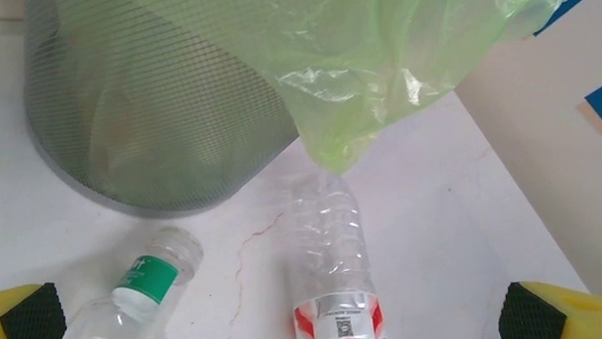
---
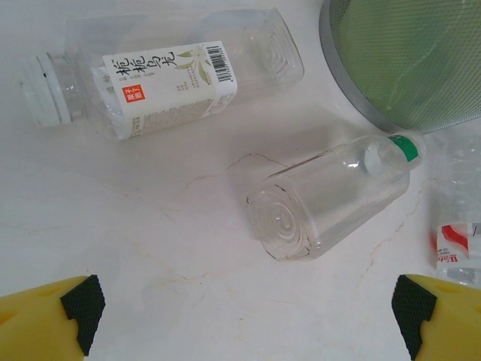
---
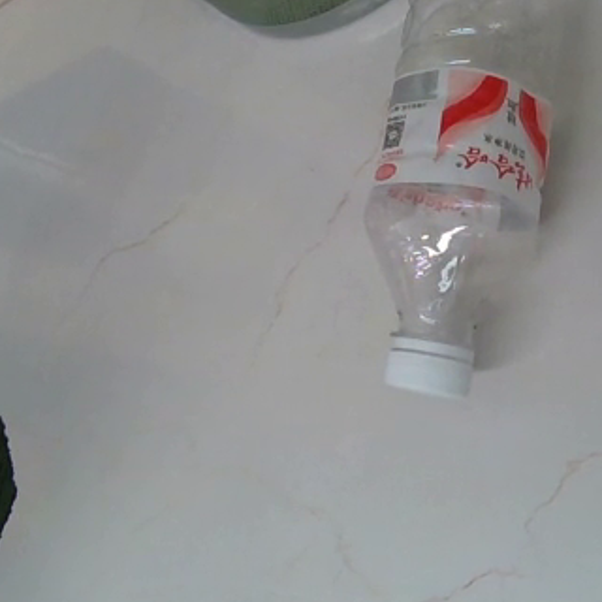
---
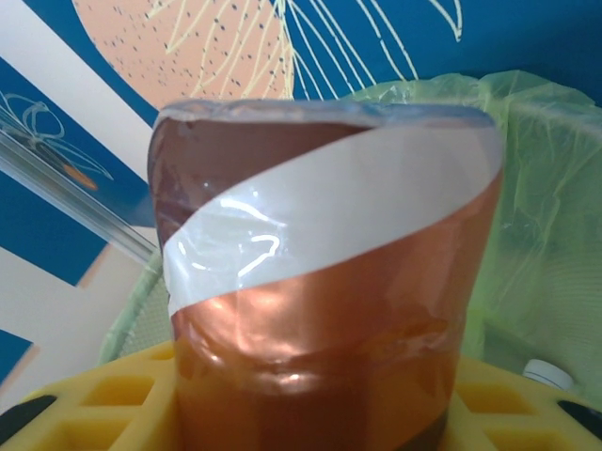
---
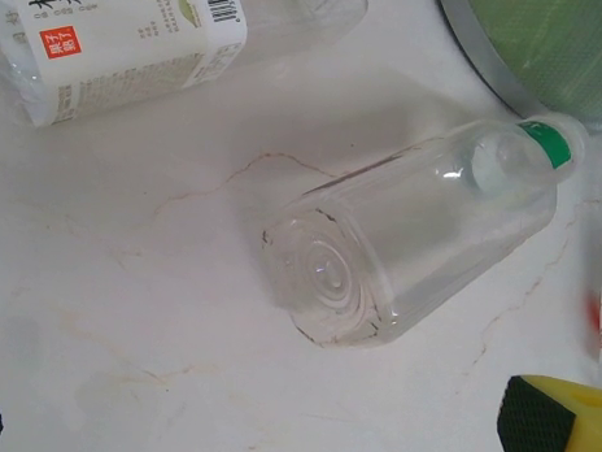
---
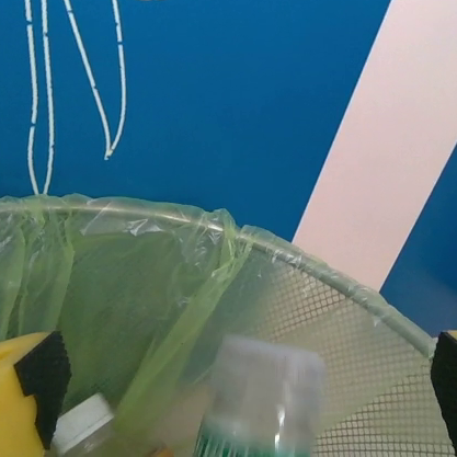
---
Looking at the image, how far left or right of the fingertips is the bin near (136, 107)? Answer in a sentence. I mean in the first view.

The horizontal offset in the image from the tool tip to the bin near (136, 107) is 7.6 centimetres to the left.

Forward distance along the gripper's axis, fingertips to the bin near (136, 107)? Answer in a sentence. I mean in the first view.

In the gripper's forward direction, the gap from the tips to the bin near (136, 107) measures 15.5 centimetres.

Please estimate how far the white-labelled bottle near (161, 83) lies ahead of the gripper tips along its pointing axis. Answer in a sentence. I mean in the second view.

In the gripper's forward direction, the gap from the tips to the white-labelled bottle near (161, 83) measures 11.8 centimetres.

